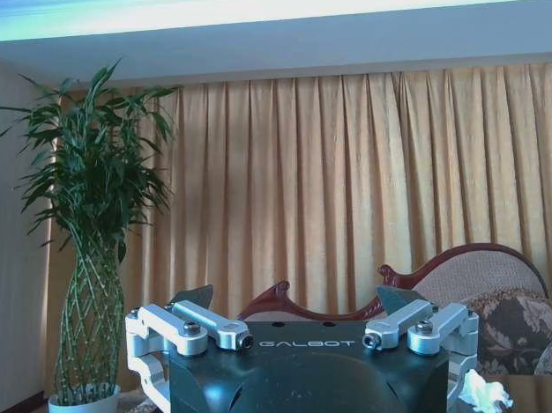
Compute the depth of point [391, 250] in camera coordinates. Tell me briefly.

Point [391, 250] sits 236 centimetres from the camera.

Please compute the straight-line distance between point [15, 38] and point [484, 396]. Tell me briefly.

A straight line from point [15, 38] to point [484, 396] would be 261 centimetres long.

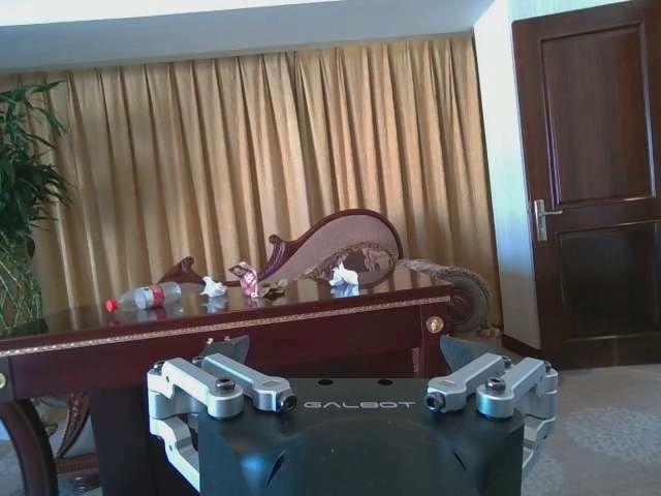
Compute the depth of point [340, 25] in camera coordinates. Tell me briefly.

Point [340, 25] sits 260 centimetres from the camera.

Please compute the straight-line distance between point [483, 216] and point [568, 190]. Tell me briefly.

A straight line from point [483, 216] to point [568, 190] would be 98 centimetres long.

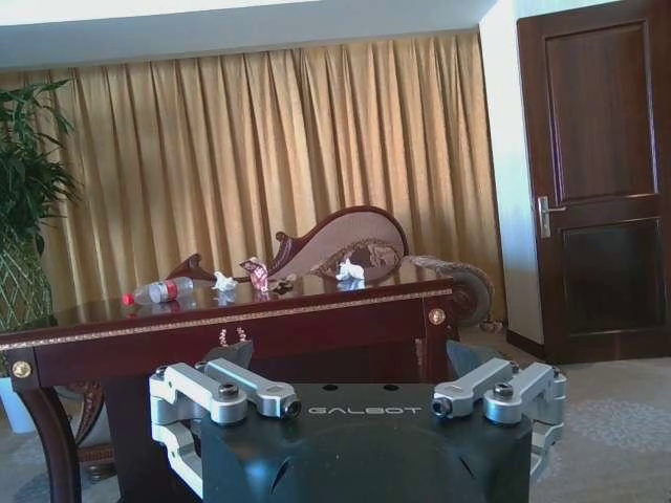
Compute the depth of point [646, 267] in camera coordinates. Tell me briefly.

Point [646, 267] sits 230 centimetres from the camera.

Please compute the straight-line distance between point [649, 347] and point [264, 199]. Tell me briefly.

A straight line from point [649, 347] to point [264, 199] would be 267 centimetres long.

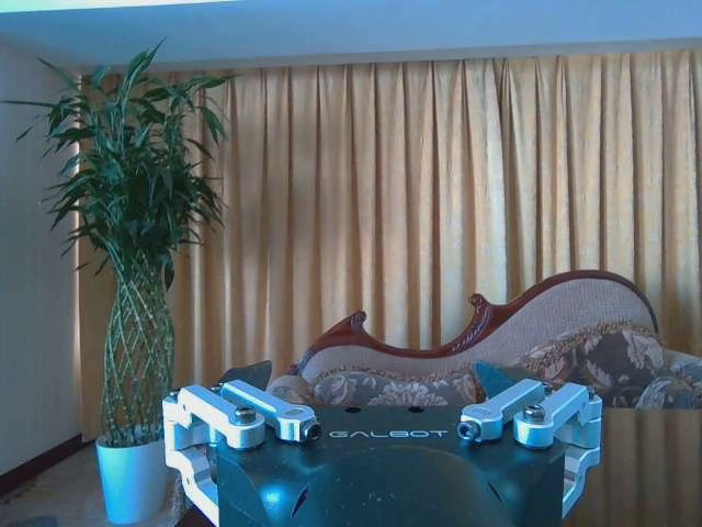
Compute the depth of point [267, 282] in camera coordinates. Tell me briefly.

Point [267, 282] sits 266 centimetres from the camera.

Please compute the straight-line distance between point [427, 246] and point [672, 57]. Tell me briefly.

A straight line from point [427, 246] to point [672, 57] would be 181 centimetres long.

